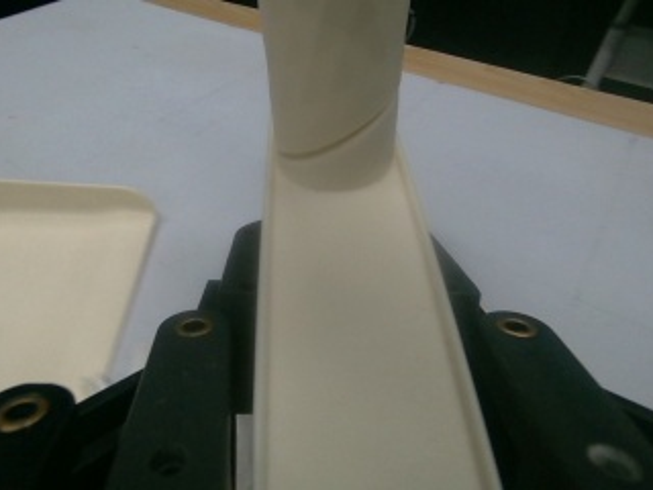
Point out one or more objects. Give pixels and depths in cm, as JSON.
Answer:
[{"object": "cream brush", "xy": [352, 337], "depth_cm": 7.5}]

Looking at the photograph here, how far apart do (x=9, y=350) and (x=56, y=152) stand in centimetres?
13.2

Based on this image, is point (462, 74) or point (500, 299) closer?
point (500, 299)

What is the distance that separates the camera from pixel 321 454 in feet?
0.198

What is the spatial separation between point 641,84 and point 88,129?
1515 millimetres

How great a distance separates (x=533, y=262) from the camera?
0.193m

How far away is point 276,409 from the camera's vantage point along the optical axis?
65 mm

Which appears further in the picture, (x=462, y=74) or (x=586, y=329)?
(x=462, y=74)

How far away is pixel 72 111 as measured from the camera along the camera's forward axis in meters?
0.272

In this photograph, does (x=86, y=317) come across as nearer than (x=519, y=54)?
Yes

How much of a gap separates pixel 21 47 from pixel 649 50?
148.0 cm

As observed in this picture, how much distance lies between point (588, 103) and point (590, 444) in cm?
34.9

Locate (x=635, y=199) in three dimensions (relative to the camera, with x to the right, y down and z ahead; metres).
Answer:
(0.150, -0.022, 0.226)

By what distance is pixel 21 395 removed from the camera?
59mm

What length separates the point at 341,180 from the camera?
0.107 metres

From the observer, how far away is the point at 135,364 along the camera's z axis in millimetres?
148

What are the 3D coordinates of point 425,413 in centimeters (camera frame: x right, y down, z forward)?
(1.4, 2.4, 6.5)

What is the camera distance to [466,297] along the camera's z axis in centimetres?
8.4
